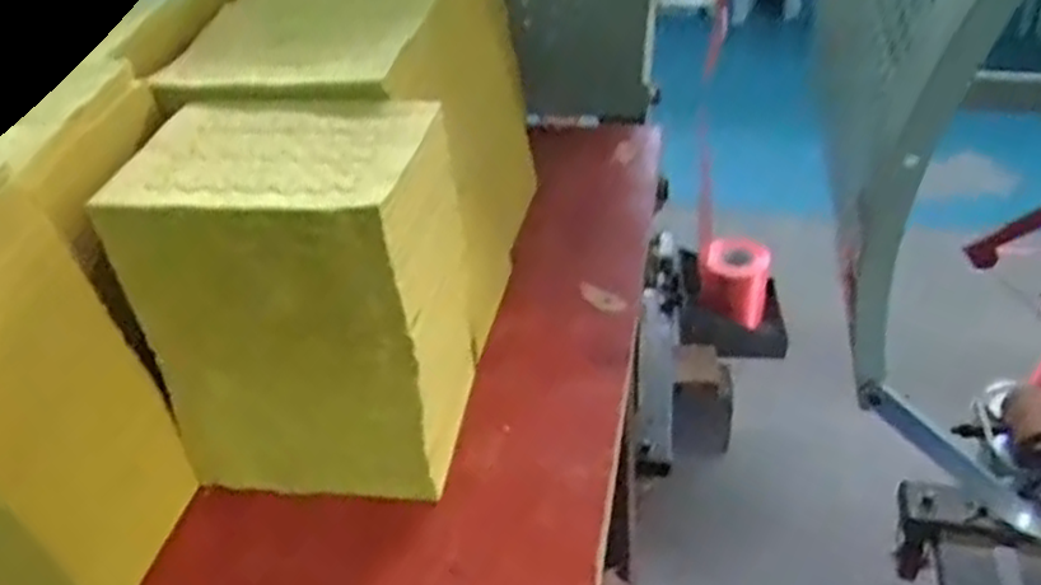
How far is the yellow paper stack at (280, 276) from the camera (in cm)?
55.6
